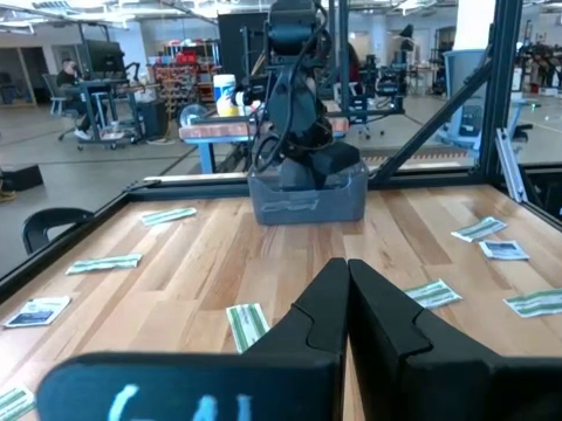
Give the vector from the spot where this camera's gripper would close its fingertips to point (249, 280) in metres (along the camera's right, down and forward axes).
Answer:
(-0.058, 0.066, 0.369)

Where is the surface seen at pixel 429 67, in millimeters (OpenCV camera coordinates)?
(1620, -1569, 4008)

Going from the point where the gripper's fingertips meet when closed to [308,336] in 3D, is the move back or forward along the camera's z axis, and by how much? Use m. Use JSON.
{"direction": "back", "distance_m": 0.046}

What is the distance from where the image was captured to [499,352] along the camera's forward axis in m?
0.32

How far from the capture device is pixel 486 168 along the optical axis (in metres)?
0.74

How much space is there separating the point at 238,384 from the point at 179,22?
194.19 inches

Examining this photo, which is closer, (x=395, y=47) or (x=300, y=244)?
(x=300, y=244)

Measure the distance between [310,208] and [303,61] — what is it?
0.746 ft

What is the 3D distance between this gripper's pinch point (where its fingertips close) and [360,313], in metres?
0.03

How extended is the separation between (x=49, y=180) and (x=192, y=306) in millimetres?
4264

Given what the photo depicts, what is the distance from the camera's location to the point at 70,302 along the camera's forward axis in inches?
18.40

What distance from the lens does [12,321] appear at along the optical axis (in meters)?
0.44

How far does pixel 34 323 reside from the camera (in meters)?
0.43

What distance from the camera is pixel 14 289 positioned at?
49.9 centimetres

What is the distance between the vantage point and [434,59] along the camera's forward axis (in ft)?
13.15

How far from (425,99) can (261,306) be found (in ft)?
14.21

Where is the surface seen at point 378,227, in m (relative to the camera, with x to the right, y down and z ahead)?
(0.155, 0.027, 0.587)

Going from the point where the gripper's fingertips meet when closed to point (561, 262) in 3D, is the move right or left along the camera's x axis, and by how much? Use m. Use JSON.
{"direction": "right", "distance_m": 0.333}

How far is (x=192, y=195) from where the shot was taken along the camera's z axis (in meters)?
0.80

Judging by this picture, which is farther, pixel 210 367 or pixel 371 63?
pixel 371 63

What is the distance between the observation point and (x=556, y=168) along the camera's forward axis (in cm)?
74.7

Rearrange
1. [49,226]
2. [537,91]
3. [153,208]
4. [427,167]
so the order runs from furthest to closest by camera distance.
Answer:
[537,91], [427,167], [153,208], [49,226]

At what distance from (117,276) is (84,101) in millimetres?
4535

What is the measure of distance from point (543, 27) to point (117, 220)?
4.84 m

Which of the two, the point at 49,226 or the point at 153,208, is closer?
the point at 49,226

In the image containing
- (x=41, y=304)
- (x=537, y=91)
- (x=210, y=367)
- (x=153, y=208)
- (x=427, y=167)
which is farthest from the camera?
(x=537, y=91)

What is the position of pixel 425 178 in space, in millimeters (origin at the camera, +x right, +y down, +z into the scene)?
(301, -67, 765)
